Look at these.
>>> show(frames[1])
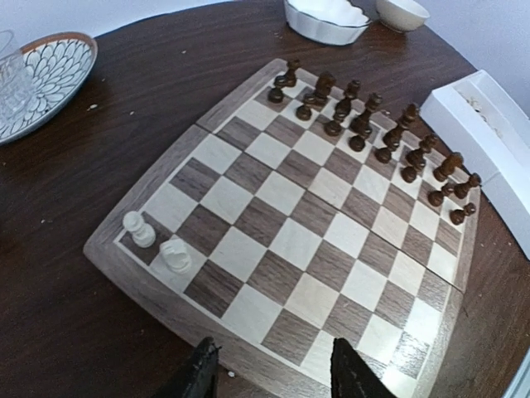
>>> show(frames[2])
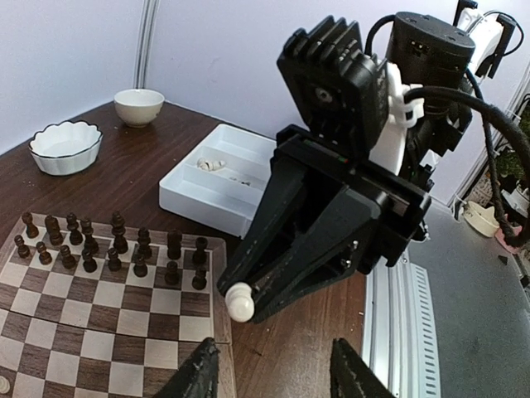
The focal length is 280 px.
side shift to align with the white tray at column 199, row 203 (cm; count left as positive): 10.4
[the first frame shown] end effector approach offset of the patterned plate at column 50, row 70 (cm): 25.2
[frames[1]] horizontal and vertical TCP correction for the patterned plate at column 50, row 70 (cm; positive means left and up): (30.8, 14.7)
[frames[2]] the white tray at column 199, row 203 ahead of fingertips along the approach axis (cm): 27.8
